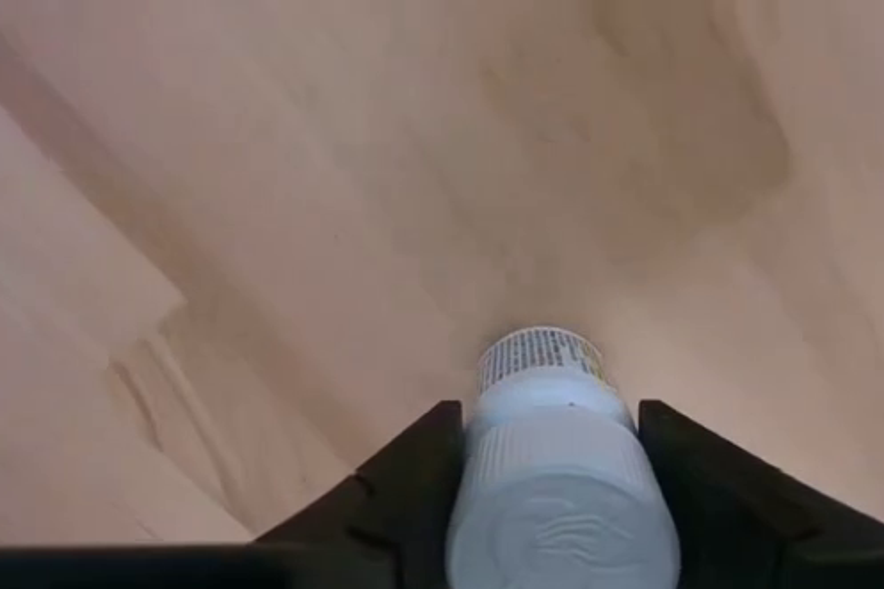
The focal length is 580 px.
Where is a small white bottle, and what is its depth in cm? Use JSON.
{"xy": [562, 545], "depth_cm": 7.8}
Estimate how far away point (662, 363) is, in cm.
14.7
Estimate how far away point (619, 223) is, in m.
0.13
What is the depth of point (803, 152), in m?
0.12
